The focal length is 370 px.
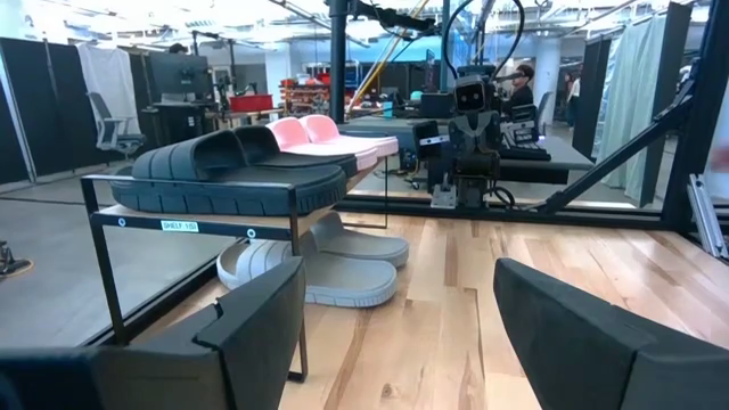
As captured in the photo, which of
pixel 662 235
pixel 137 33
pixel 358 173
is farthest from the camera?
pixel 137 33

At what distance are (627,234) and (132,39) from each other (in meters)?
4.779

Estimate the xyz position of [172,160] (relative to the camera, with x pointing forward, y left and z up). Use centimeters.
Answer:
(29.7, 15.8, 3.9)

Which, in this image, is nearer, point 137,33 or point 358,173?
point 358,173

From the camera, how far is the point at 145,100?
3731 mm

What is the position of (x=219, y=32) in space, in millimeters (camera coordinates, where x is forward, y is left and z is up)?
(3900, 1578, 1875)

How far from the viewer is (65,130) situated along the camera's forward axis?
143.48 inches

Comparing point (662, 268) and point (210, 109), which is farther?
point (210, 109)

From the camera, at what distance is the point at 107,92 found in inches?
142.65

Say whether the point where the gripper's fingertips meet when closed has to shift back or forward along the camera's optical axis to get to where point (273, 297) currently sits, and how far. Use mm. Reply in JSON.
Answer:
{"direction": "back", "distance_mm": 31}

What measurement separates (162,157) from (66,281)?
237.2cm

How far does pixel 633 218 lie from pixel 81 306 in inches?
89.67

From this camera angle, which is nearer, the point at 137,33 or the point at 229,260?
the point at 229,260

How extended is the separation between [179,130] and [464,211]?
333.0 cm

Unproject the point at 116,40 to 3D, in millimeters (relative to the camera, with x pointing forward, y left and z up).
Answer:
(3878, 2664, 1786)

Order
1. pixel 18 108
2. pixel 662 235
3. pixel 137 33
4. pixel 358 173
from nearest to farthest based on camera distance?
pixel 358 173 < pixel 662 235 < pixel 18 108 < pixel 137 33

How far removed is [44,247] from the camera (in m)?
2.506

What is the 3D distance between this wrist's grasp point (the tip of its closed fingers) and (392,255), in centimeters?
39.4

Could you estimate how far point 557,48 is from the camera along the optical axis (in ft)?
11.728

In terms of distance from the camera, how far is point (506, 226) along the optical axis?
2.150ft

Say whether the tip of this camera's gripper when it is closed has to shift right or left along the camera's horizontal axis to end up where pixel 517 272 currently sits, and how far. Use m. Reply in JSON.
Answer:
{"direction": "right", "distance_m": 0.028}

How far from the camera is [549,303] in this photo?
7.9cm

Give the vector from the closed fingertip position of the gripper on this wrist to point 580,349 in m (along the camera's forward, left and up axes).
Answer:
(-0.040, -0.031, -0.008)

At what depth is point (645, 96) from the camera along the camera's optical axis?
260.0cm

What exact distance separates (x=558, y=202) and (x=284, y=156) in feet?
1.646

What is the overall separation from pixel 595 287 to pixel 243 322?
495 mm

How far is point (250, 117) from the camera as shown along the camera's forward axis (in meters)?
3.502
